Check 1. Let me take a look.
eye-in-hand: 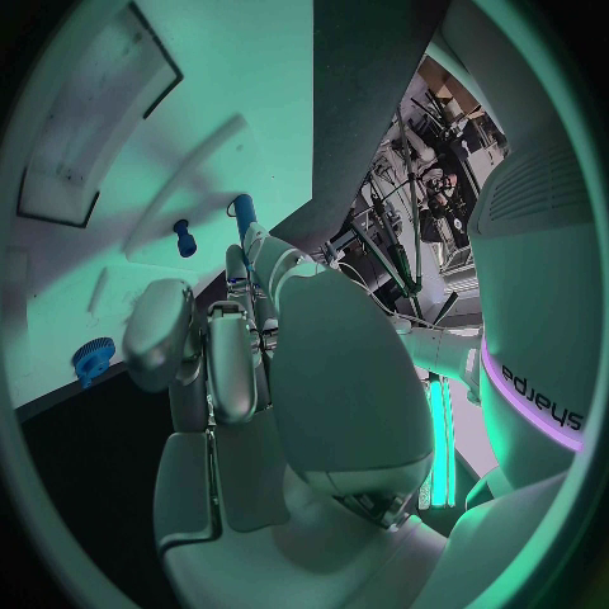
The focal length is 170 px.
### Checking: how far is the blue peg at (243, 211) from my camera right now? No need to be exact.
About 0.13m from the camera.

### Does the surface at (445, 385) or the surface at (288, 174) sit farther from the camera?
The surface at (445, 385) sits farther back.

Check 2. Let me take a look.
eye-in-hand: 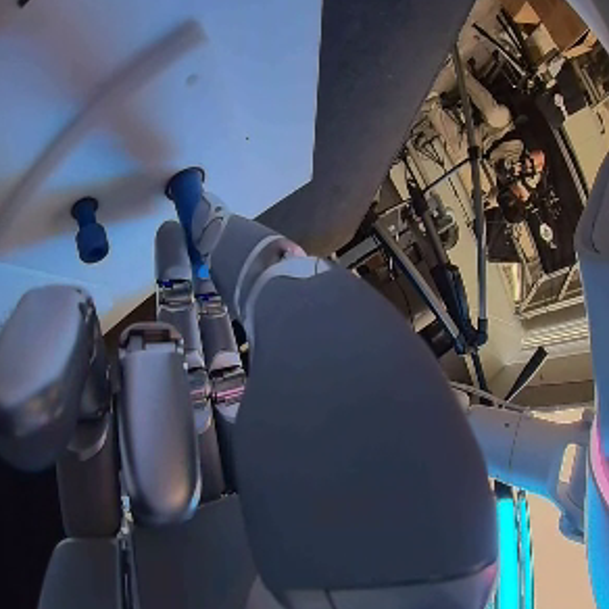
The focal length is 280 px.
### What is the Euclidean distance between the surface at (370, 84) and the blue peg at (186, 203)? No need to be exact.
It comes to 0.14m.

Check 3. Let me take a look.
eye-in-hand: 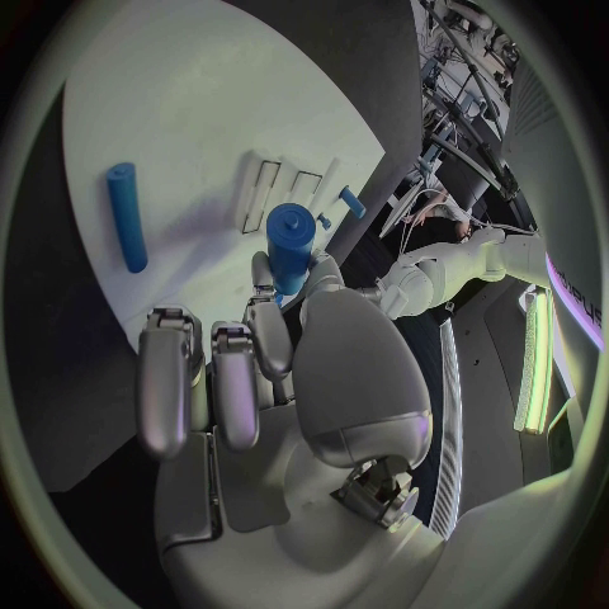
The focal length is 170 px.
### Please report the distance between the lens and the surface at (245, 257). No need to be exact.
I'd estimate 0.18m.

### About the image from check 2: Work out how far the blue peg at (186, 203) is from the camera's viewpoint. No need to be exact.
Looks like 0.12m.

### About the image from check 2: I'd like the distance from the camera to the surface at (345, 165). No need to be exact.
Depth: 0.26m.

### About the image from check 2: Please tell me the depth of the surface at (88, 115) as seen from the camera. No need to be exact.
The depth is 0.07m.

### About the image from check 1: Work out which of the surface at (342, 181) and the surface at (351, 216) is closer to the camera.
The surface at (342, 181), I think.

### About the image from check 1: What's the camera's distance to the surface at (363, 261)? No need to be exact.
I'd estimate 1.39m.

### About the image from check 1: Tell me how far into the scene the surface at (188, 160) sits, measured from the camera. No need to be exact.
Approximately 0.07m.

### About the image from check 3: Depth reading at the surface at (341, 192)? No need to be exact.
Its depth is about 0.23m.

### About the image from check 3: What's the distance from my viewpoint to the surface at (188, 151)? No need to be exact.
0.07m from the camera.

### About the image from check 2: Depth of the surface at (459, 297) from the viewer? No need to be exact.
It's 0.64m away.

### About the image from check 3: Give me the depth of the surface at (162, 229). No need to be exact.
Estimated at 0.09m.

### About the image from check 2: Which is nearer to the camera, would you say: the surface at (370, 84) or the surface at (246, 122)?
The surface at (246, 122) is closest.

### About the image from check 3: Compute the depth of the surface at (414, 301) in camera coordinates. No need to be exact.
Roughly 0.31m.

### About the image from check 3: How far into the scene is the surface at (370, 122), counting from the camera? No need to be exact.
0.16m from the camera.

